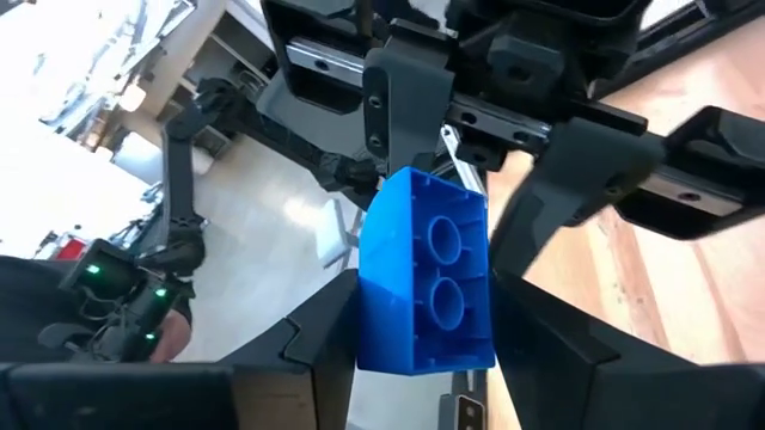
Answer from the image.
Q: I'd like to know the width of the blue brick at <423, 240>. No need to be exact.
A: It's about 3cm across.
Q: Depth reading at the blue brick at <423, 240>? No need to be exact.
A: Depth: 10cm.
